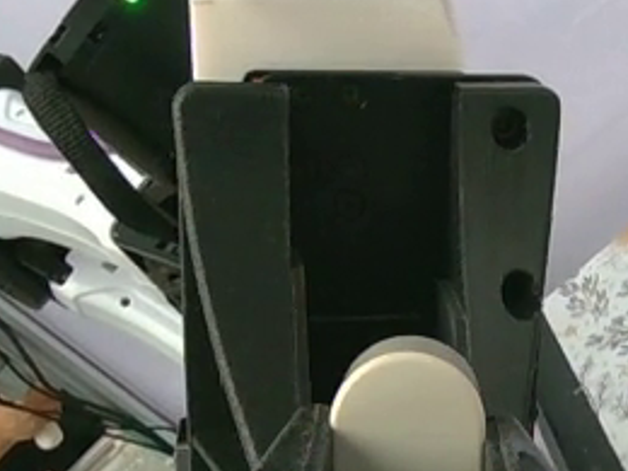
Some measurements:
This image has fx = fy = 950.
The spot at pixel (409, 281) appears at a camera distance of 18 centimetres.
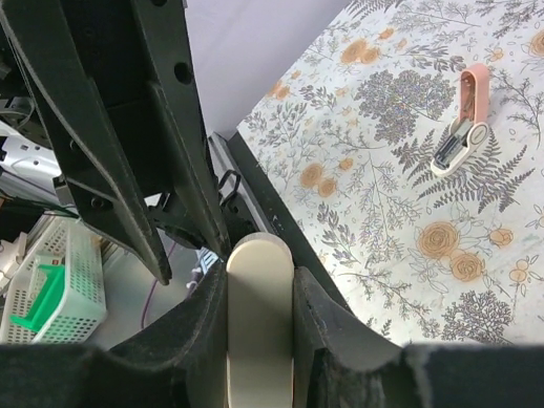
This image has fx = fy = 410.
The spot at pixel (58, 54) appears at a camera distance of 16 centimetres.
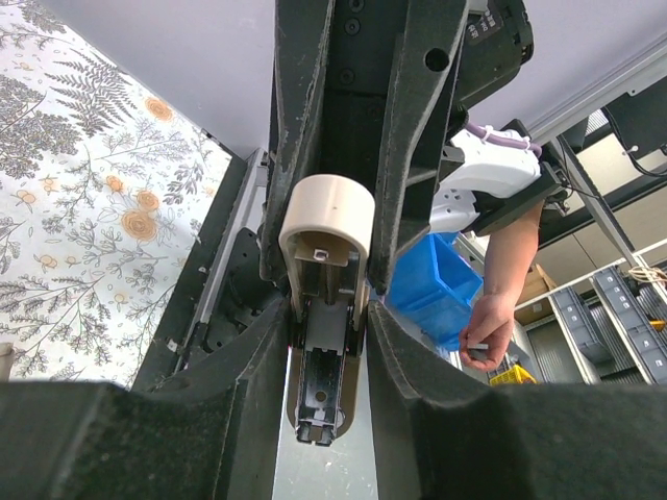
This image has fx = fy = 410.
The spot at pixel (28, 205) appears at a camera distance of 37 centimetres.
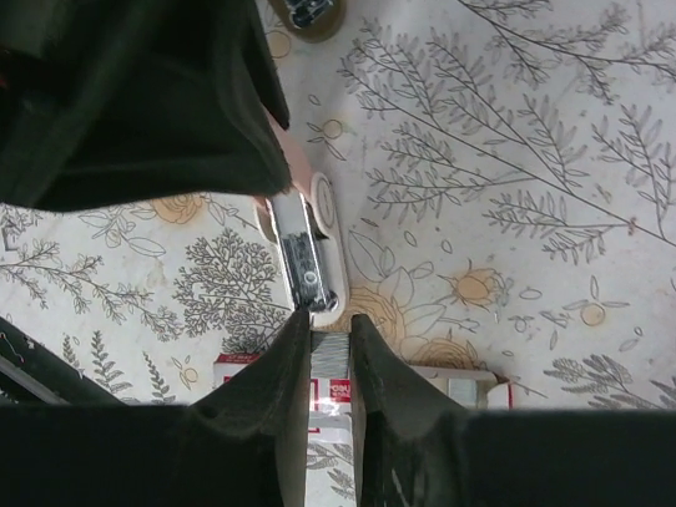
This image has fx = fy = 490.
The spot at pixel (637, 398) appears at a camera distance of 20 centimetres.
